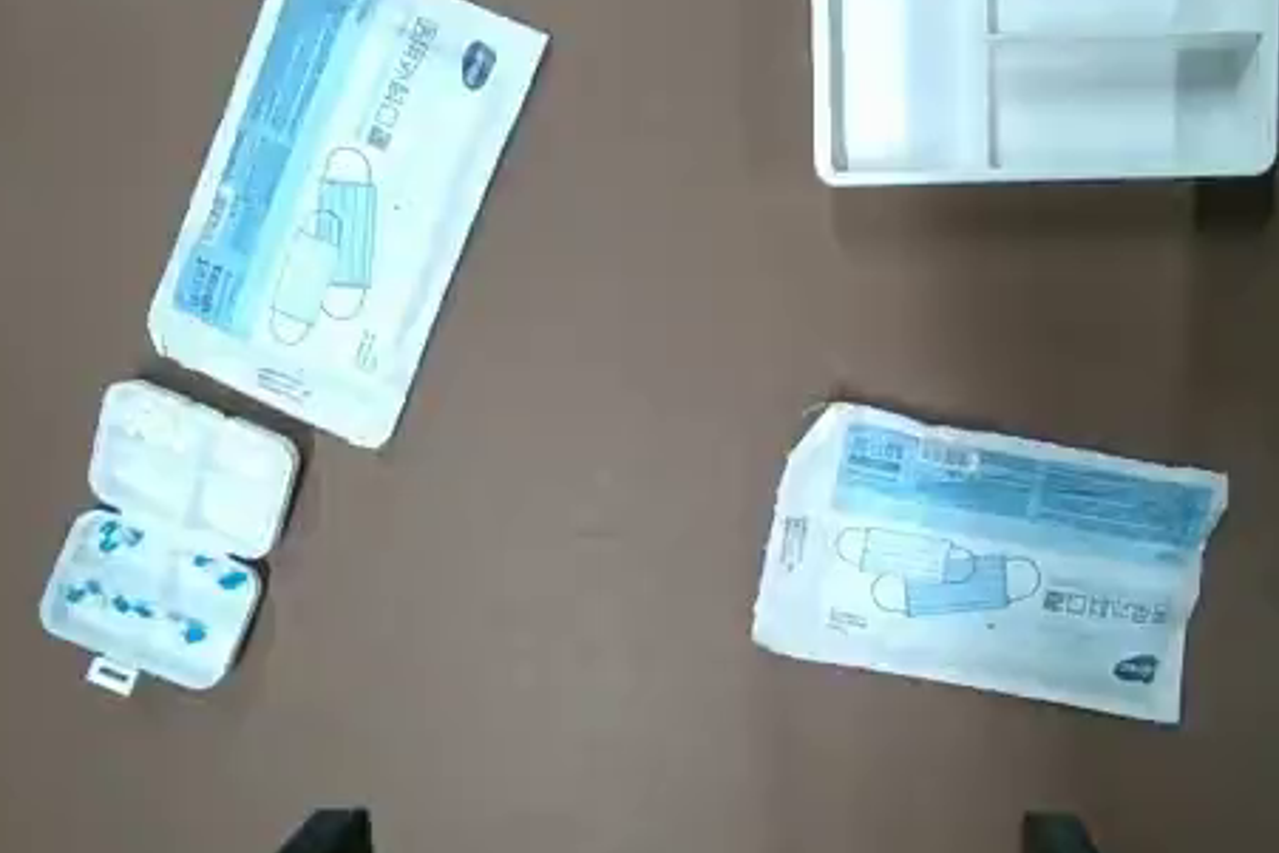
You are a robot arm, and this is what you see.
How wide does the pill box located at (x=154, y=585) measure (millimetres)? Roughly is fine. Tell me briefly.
107 mm, roughly.

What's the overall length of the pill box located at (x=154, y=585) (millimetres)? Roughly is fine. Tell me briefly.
close to 175 mm

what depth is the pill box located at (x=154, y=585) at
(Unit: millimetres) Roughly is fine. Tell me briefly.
Depth: 621 mm.

